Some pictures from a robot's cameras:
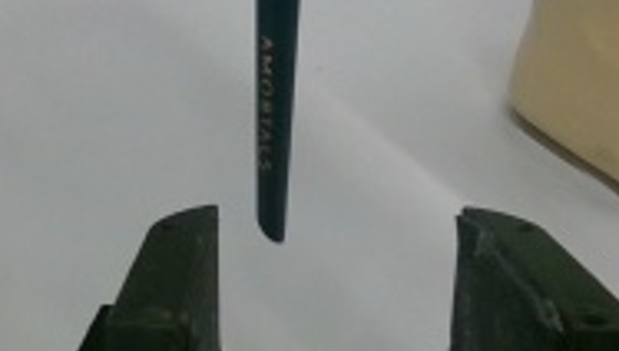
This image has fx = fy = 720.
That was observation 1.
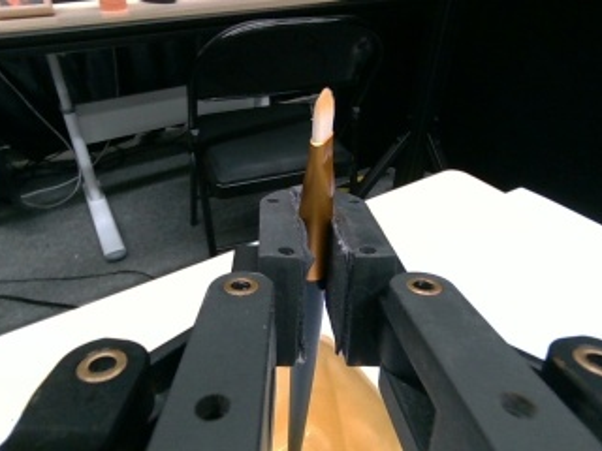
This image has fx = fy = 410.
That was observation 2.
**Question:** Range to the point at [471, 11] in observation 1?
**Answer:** 35.2 cm.

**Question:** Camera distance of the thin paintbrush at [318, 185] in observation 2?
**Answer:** 9.8 cm.

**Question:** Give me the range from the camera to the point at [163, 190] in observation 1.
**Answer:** 24.0 cm.

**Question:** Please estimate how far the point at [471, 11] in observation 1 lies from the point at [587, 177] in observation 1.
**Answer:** 12.0 cm.

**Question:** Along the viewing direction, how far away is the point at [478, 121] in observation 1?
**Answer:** 28.4 cm.

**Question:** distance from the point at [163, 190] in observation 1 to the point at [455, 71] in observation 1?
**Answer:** 14.0 cm.

